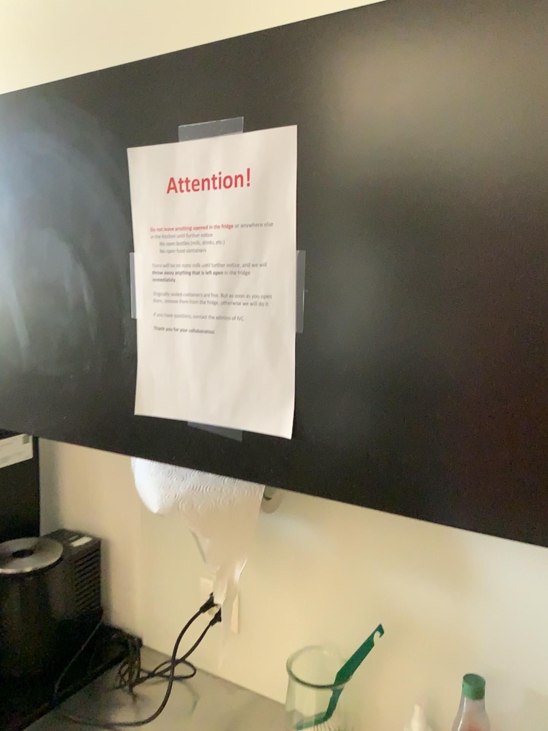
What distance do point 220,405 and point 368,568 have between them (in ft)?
1.58

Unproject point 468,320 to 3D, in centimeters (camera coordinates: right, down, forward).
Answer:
(16, -3, 50)

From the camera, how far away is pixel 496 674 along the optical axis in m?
0.88

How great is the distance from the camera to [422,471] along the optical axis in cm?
54

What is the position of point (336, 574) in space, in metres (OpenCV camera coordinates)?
(0.11, 0.36, 1.01)

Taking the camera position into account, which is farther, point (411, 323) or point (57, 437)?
point (57, 437)

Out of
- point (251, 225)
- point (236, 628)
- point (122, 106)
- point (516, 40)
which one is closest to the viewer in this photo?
point (516, 40)

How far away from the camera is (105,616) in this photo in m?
1.29

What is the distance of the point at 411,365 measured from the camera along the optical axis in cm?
53

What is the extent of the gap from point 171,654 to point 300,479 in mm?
761

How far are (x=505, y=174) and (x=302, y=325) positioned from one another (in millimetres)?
218

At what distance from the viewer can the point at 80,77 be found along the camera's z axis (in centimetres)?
75

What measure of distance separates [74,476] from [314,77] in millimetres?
1053

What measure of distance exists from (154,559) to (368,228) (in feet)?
3.07

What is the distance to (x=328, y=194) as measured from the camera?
1.81 feet

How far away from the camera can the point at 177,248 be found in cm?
66

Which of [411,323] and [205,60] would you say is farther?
[205,60]

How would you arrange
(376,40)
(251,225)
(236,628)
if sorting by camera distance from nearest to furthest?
(376,40) < (251,225) < (236,628)

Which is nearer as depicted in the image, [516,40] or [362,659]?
[516,40]

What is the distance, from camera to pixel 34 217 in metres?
0.78

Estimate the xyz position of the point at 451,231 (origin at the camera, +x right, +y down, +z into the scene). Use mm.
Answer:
(145, -103, 497)

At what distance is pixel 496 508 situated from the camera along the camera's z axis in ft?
1.65

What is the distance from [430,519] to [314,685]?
0.64 metres
